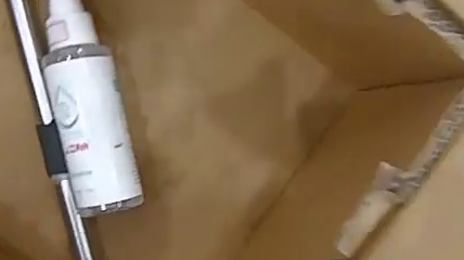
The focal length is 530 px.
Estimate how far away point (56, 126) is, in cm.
31.3
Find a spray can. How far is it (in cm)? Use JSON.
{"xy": [87, 106], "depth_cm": 29.5}
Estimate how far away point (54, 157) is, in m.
0.317
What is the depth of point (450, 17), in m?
0.189
